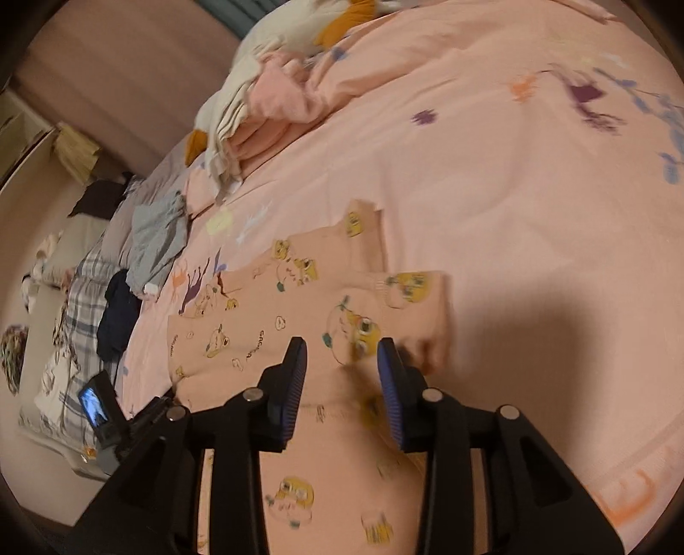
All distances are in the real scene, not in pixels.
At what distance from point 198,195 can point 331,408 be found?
1.782 ft

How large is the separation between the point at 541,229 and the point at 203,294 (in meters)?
0.399

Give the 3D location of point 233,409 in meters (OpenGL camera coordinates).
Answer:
(-0.034, -0.041, -0.070)

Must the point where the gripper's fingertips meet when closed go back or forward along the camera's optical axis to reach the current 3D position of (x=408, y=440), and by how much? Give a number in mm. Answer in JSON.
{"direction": "back", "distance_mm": 64}

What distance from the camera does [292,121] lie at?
0.327 m

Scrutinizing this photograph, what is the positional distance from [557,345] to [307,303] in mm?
183

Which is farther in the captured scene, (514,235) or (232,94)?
(232,94)

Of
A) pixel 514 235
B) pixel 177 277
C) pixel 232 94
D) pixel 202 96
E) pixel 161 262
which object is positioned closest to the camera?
pixel 514 235

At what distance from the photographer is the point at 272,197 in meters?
0.335

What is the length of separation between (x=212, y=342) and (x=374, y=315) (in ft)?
0.704

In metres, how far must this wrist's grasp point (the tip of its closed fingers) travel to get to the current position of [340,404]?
0.051

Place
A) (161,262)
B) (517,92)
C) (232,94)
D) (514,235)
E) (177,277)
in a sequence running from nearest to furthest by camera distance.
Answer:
(514,235), (517,92), (232,94), (177,277), (161,262)

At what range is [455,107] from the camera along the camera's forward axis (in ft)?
0.691

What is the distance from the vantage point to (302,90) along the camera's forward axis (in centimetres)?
30.9

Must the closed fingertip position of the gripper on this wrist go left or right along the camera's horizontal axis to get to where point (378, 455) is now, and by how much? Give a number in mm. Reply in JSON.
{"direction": "right", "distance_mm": 19}

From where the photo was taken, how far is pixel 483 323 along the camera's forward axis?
129 mm

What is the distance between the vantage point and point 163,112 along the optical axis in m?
0.918

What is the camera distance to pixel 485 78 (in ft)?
0.663

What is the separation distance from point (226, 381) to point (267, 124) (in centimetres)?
37.1

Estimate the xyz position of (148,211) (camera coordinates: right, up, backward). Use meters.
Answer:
(-0.521, 0.183, -0.542)

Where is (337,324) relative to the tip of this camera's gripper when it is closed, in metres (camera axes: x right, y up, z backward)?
(-0.005, 0.004, -0.058)

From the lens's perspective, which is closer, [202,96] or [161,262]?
[161,262]

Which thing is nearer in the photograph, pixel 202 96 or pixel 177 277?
pixel 177 277

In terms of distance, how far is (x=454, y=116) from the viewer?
205 mm

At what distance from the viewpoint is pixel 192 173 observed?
20.10 inches

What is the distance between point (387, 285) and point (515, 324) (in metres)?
0.087

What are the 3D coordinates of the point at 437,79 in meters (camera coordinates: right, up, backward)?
(0.120, 0.257, -0.247)
